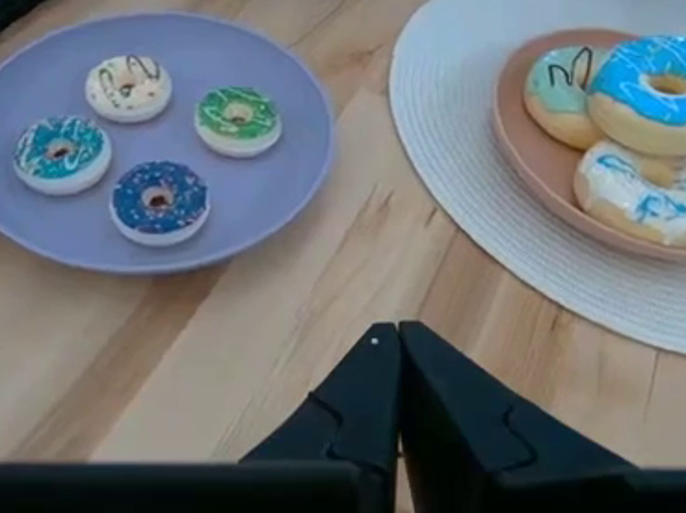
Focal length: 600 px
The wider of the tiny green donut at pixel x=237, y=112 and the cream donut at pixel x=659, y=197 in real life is the cream donut.
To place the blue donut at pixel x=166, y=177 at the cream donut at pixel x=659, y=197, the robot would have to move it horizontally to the right in the image.
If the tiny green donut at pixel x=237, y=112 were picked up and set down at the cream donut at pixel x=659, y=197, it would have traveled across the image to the right.
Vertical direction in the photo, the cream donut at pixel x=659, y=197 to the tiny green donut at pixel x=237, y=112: up.
